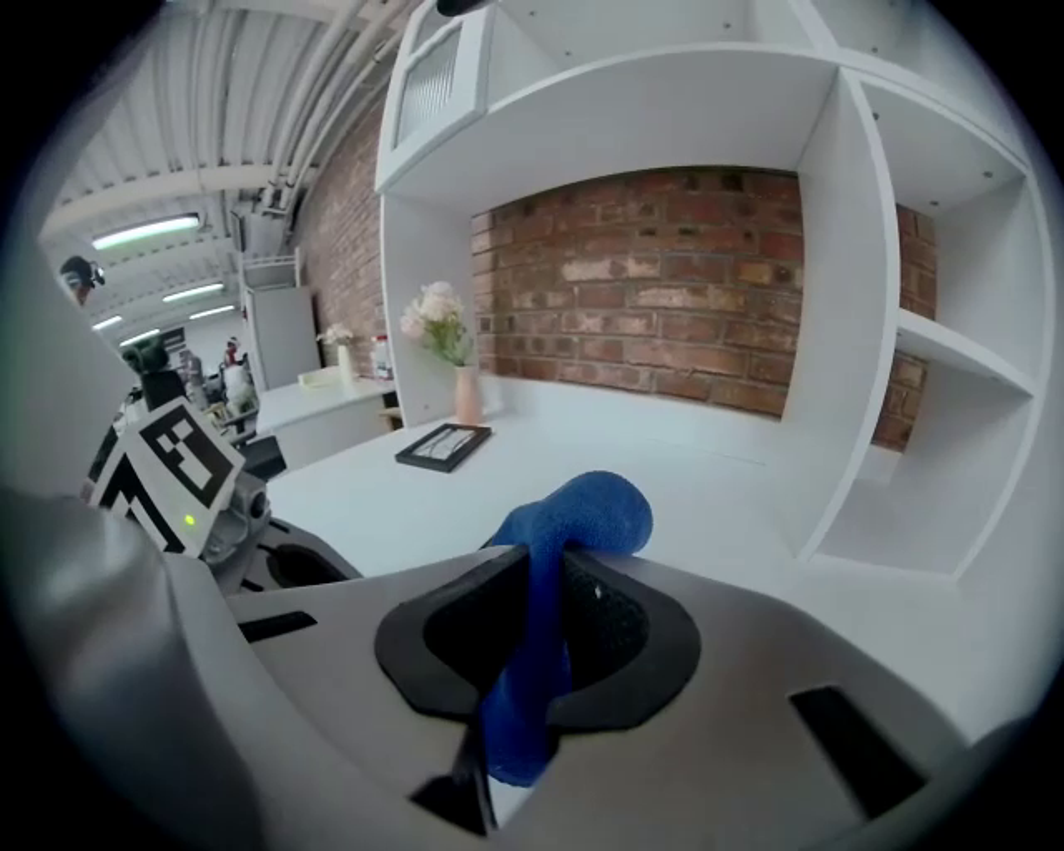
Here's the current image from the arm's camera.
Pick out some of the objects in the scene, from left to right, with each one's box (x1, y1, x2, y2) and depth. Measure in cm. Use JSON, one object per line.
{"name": "white flower bouquet", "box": [316, 322, 354, 346], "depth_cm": 114.8}
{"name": "black picture frame", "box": [394, 424, 492, 474], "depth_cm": 38.2}
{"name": "white flower bouquet", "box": [401, 281, 472, 367], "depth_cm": 39.4}
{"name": "pink vase", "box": [456, 366, 482, 426], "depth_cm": 51.9}

